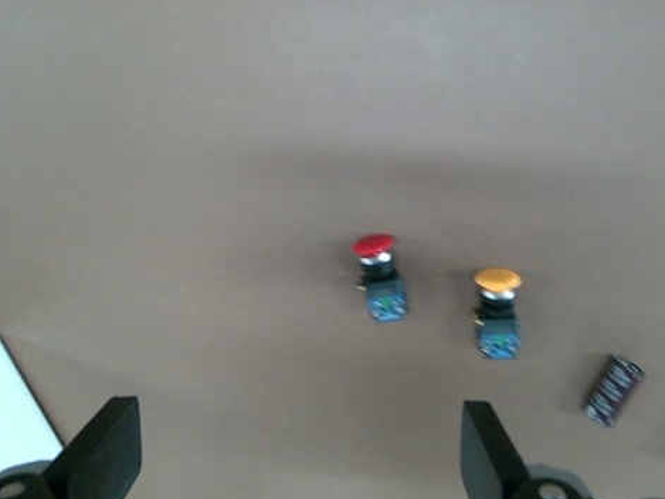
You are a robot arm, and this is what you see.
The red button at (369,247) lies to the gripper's right.
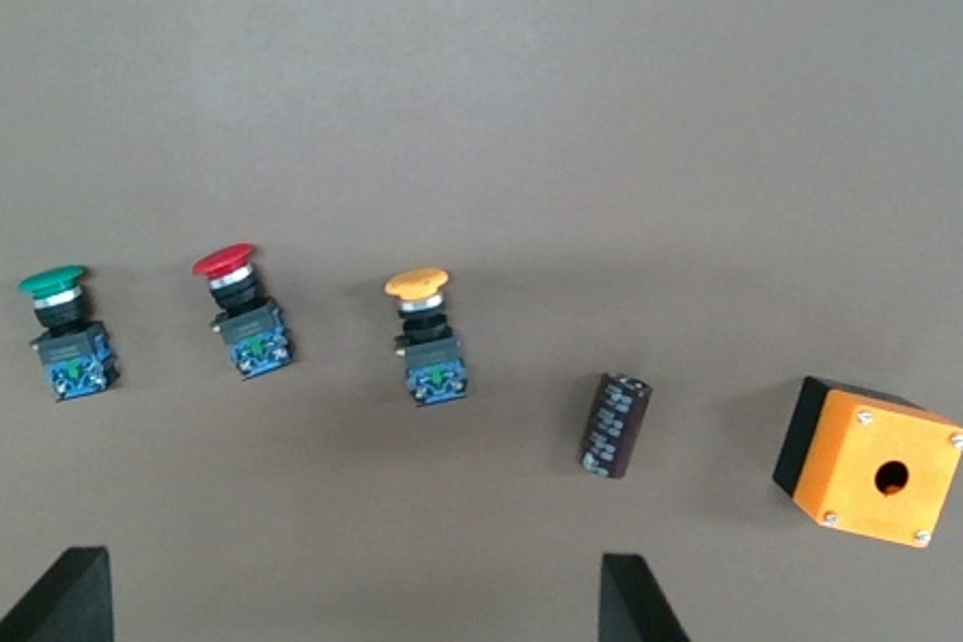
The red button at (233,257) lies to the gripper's left.
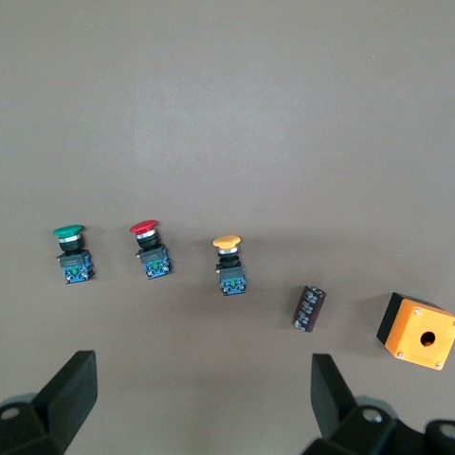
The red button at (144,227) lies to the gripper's left.
